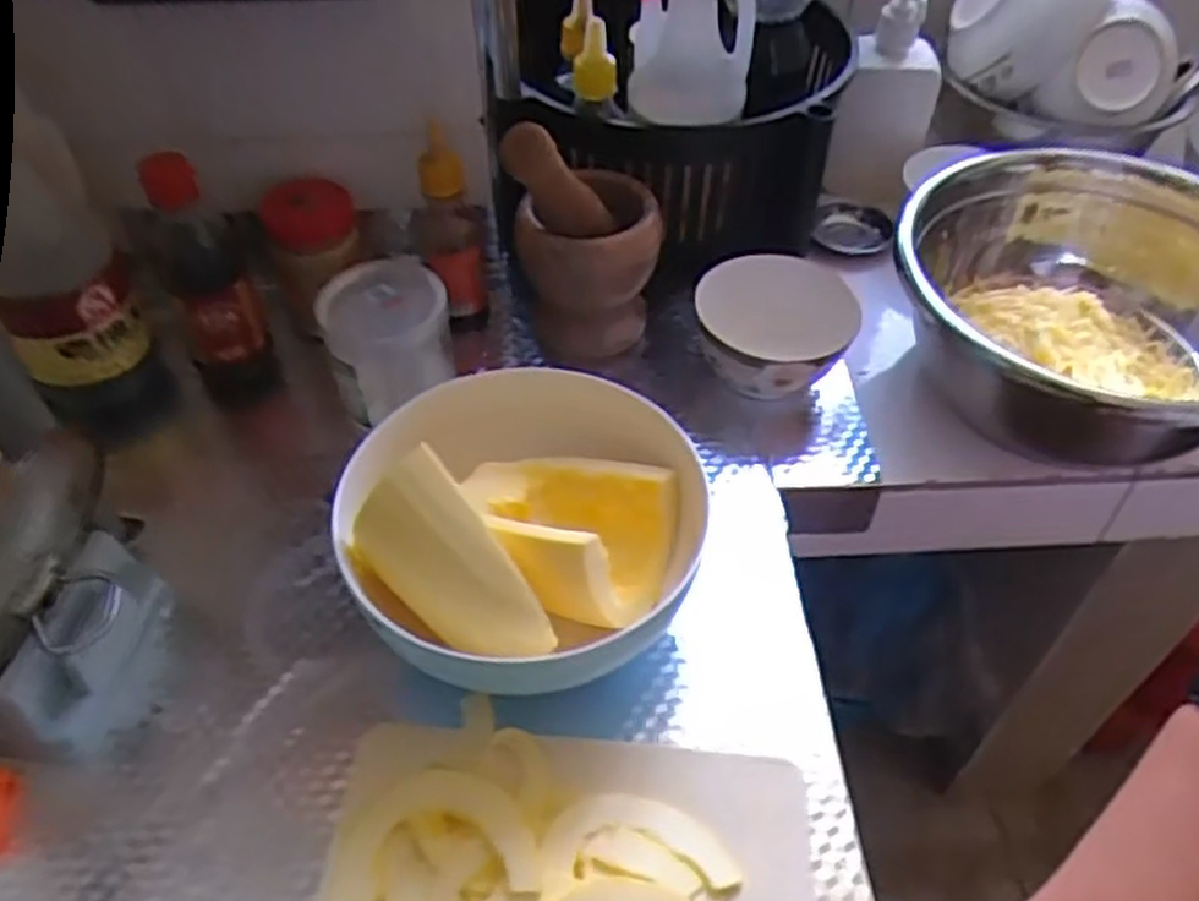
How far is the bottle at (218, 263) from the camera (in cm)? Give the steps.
Opposite edges: (156, 154), (254, 400)
Physical size ≈ 18.7 cm
Size in the image = sqrt((254 - 156)^2 + (400 - 154)^2) = 265 px
Focal length ≈ 930 px
Distance from the camera = focal length * physical size / size in the image = 930 * 18.7 / 265 = 65.6 cm
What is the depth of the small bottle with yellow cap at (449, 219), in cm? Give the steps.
Opposite edges: (438, 121), (451, 319)
Physical size ≈ 14.9 cm
Size in the image = sqrt((451 - 438)^2 + (319 - 121)^2) = 198 px
Distance from the camera = focal length * physical size / size in the image = 930 * 14.9 / 198 = 70.0 cm
